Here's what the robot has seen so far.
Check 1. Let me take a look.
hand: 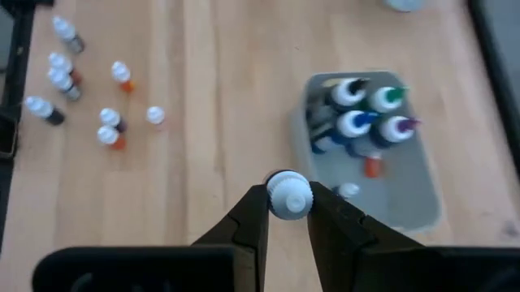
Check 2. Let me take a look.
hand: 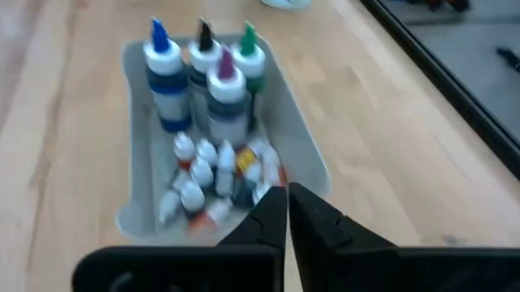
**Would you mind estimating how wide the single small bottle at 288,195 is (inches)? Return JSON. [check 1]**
{"estimate_in": 0.6}

